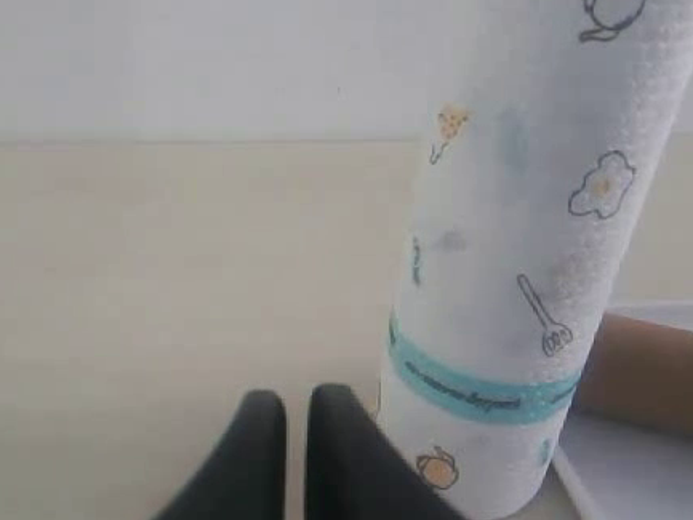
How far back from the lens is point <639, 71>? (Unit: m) Approx. 0.240 m
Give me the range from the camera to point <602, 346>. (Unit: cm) Approx. 39.1 cm
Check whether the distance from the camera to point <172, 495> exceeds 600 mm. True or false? False
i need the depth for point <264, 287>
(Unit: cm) Approx. 49.3 cm
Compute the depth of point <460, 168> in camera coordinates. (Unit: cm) Approx. 27.0 cm
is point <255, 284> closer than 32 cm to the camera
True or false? False
